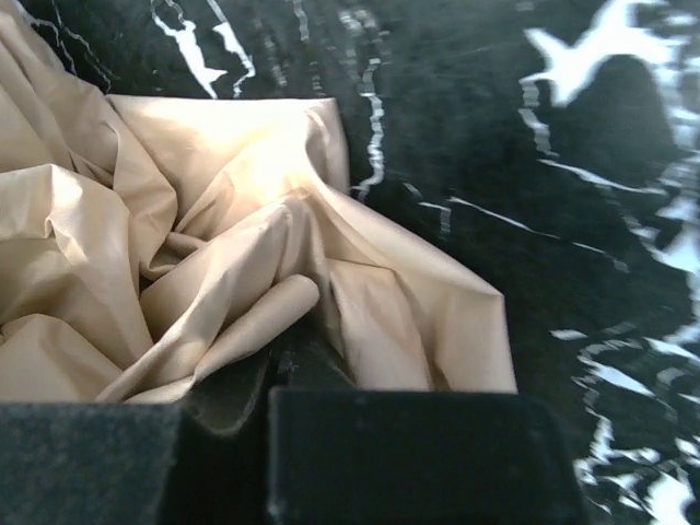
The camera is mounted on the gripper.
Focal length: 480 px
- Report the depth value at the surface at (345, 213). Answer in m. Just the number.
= 0.113
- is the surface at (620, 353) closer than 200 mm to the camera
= Yep
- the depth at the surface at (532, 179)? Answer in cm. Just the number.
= 10.2
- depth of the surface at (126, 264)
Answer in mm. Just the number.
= 122
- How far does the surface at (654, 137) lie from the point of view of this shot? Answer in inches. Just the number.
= 3.5
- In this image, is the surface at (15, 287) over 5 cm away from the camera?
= Yep
